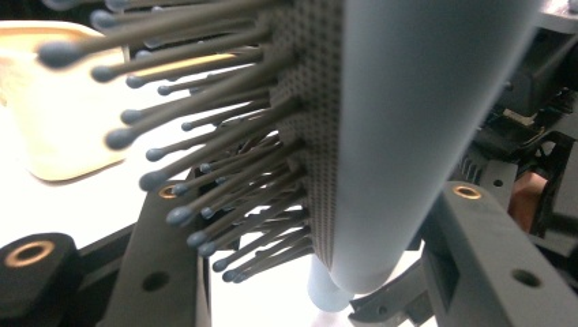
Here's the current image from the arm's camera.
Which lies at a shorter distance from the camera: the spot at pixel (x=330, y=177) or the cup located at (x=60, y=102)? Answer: spot at pixel (x=330, y=177)
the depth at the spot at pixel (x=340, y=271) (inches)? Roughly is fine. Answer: 3
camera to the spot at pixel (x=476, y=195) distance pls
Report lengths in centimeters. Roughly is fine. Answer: 8
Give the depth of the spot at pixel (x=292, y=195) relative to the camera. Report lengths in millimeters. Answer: 74
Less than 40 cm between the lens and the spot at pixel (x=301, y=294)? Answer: Yes
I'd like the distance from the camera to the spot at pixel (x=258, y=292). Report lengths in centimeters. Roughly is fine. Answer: 20
